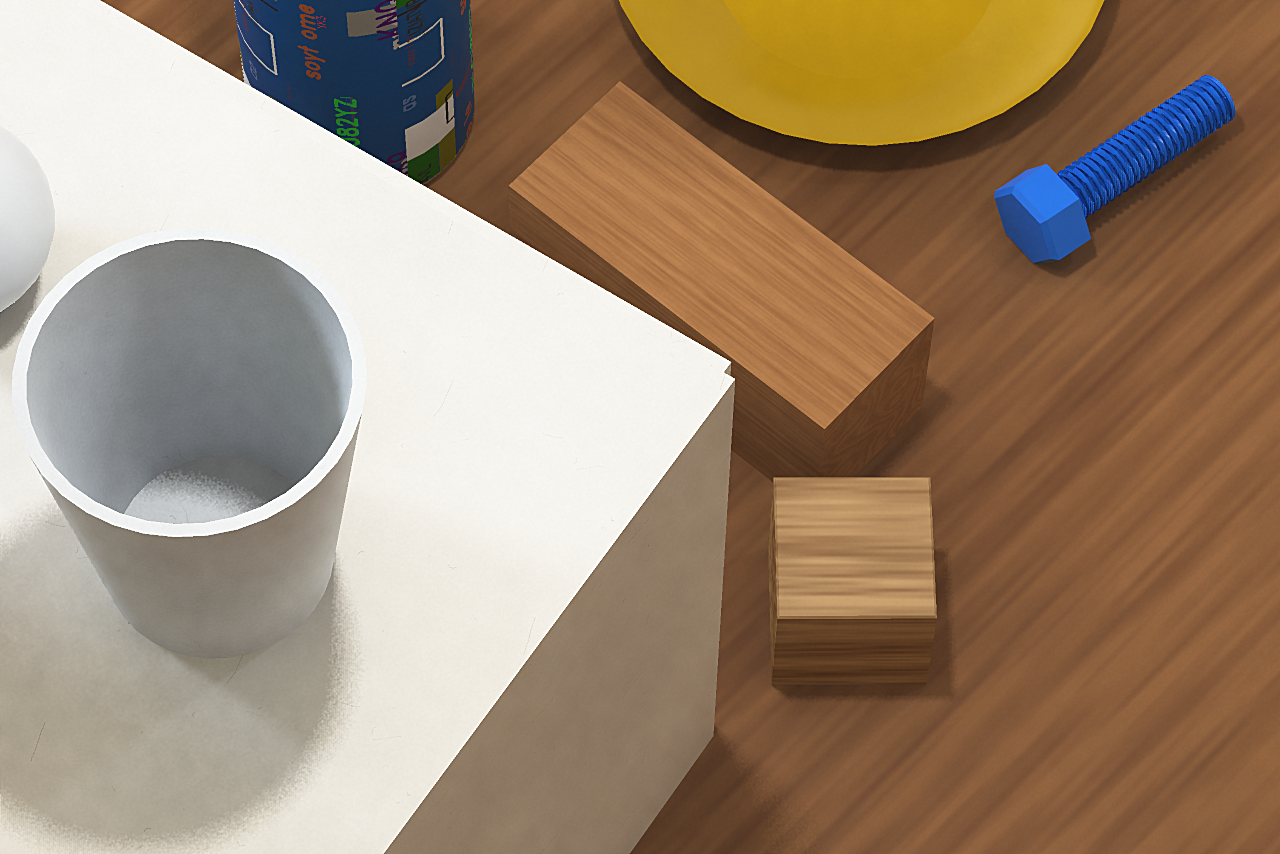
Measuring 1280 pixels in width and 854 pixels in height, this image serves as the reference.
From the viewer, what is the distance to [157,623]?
0.945 meters

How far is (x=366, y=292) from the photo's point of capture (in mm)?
1007

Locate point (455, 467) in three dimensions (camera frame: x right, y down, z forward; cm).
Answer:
(-4.2, 0.9, 98.6)

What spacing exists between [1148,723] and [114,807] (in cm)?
34.2

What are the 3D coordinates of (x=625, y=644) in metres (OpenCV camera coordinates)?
(-0.003, 0.052, 1.034)

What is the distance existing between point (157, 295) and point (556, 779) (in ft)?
0.587

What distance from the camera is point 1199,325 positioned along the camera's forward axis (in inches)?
48.62

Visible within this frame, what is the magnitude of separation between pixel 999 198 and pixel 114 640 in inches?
14.50

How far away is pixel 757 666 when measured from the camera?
118.2 cm

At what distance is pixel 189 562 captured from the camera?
901mm

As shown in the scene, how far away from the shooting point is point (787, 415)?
3.840ft

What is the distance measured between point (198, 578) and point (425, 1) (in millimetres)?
302

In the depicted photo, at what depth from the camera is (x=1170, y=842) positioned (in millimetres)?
1159

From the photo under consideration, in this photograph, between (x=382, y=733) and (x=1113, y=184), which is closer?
(x=382, y=733)

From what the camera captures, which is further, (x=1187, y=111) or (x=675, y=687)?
(x=1187, y=111)

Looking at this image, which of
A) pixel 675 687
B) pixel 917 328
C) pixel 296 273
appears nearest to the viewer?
pixel 296 273

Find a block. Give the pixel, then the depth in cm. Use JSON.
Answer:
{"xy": [732, 285], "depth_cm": 118.1}

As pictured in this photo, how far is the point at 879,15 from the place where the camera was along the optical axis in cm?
127.9
